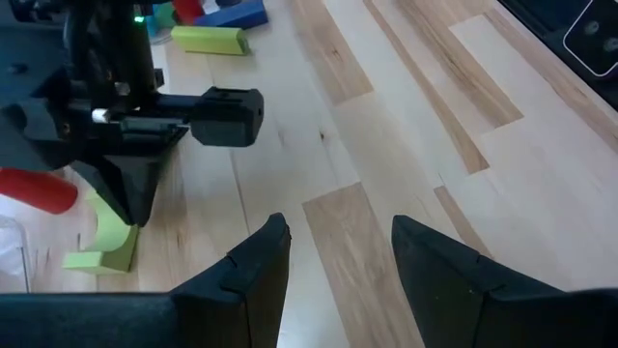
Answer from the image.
> Report the point-to-point distance between the surface at (368,38) and the red cylinder near (33,189). No need to be exact. Spell it out.
Three hundred six millimetres.
> How far does the camera sit from the red cylinder near (33,189)? No need to be exact. Spell it out.
Two hundred thirty-seven millimetres.
> What's the camera depth reading for the surface at (394,129)? No need to be exact. Spell it out.
Two hundred forty-three millimetres.
> How far is it from the surface at (305,265) over to the surface at (394,129)? No need to be exact. Spell it out.
One hundred twenty-three millimetres.
> Tell me: the surface at (368,38) or the surface at (305,265), which is nearer the camera?
The surface at (305,265).
> Measure the surface at (587,170) to the surface at (120,49), straight line. No need to be exact. Spell it out.
Two hundred eighty-eight millimetres.
